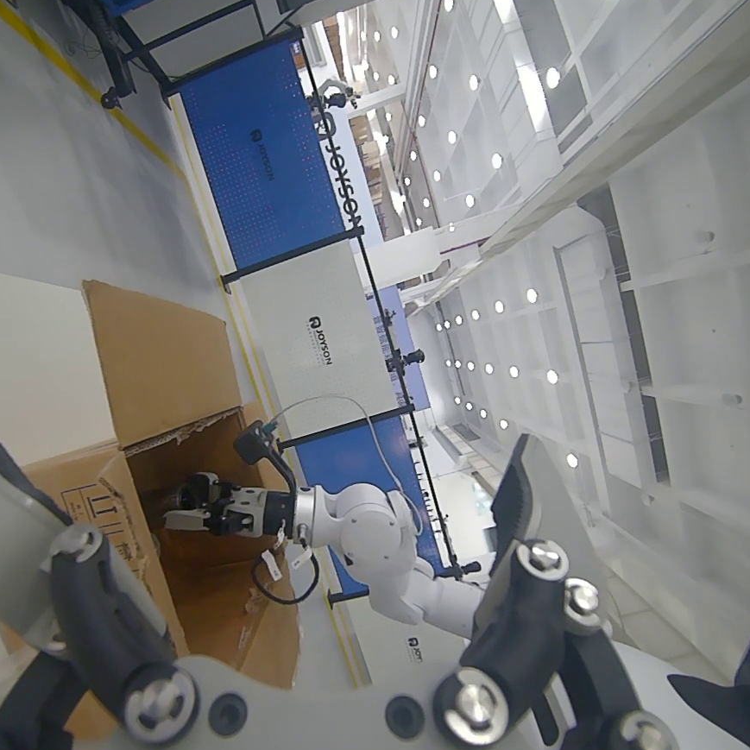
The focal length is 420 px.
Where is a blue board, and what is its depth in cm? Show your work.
Position in the image: (249, 114)
Edges: (233, 62), (293, 250)
Apparent size = √((293 - 233)² + (250 - 62)²) = 197 px
True size ≈ 149.3 cm
Depth = focal length · true size / apparent size = 420 · 149.3 / 197 = 318.3 cm
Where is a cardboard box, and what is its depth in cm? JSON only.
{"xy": [165, 358], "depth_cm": 37.1}
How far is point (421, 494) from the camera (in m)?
3.36
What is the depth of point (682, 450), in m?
4.49
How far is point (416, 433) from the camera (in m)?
3.31
